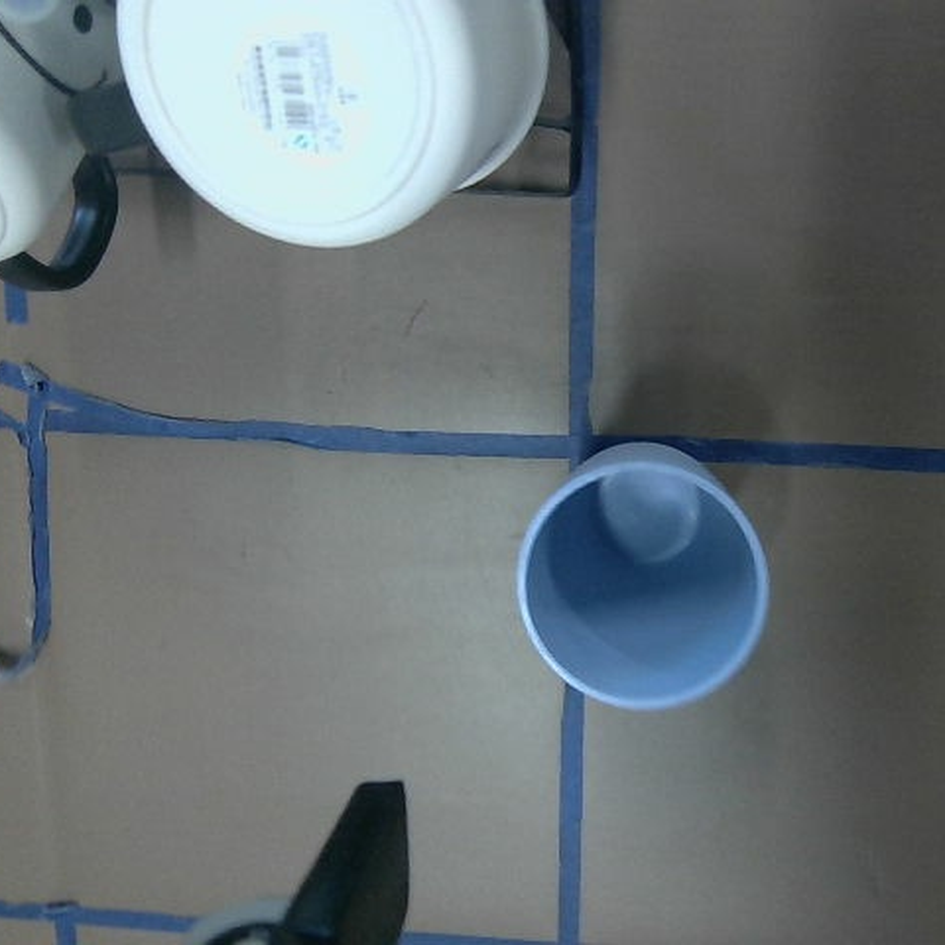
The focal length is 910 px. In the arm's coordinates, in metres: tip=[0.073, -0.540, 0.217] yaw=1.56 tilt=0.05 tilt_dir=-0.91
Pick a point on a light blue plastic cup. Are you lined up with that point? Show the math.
Light blue plastic cup: pixel (642, 597)
Going straight down, the gripper lands at: (660, 535)
Error right in the image: about -0.008 m
Error up in the image: about -0.021 m
Image right, in the arm's axes = (cos(yaw), sin(yaw)) = (cos(1.56), sin(1.56)) = (0.011, 1.000)
Image up, in the arm's axes = (-sin(yaw), cos(yaw)) = (-1.000, 0.011)
Move = error right * image right + error up * image up = -0.008 * (0.011, 1.000) + (-0.021) * (-1.000, 0.011) = (0.021, -0.008) m
Target = tip + move = (0.073, -0.540) + (0.021, -0.008) = (0.094, -0.548) m
Length of the move = sqrt(0.021^2 + (-0.008)^2) = 0.022 m
Lined up (within 0.02 m)? 0.022 >= 0.02, so no
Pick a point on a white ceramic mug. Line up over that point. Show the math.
White ceramic mug: pixel (329, 109)
Going straight down, the gripper lands at: (660, 535)
Error right in the image: about -0.076 m
Error up in the image: about 0.135 m
Image right, in the arm's axes = (cos(yaw), sin(yaw)) = (cos(1.56), sin(1.56)) = (0.011, 1.000)
Image up, in the arm's axes = (-sin(yaw), cos(yaw)) = (-1.000, 0.011)
Move = error right * image right + error up * image up = -0.076 * (0.011, 1.000) + 0.135 * (-1.000, 0.011) = (-0.136, -0.075) m
Target = tip + move = (0.073, -0.540) + (-0.136, -0.075) = (-0.063, -0.615) m
Length of the move = sqrt((-0.136)^2 + (-0.075)^2) = 0.155 m
Lined up to begin with (within 0.02 m)? 0.155 >= 0.02, so no
